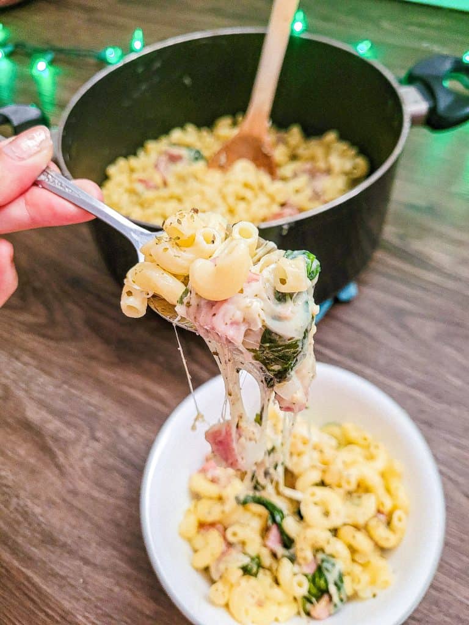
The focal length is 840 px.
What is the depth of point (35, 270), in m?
0.623
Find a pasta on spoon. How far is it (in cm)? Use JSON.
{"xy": [235, 316], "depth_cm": 35.2}
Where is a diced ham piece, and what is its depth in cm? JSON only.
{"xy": [222, 320], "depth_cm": 35.2}
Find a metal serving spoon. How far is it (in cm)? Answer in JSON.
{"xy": [126, 231], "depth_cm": 45.2}
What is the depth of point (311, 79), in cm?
65.4
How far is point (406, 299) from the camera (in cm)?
58.6
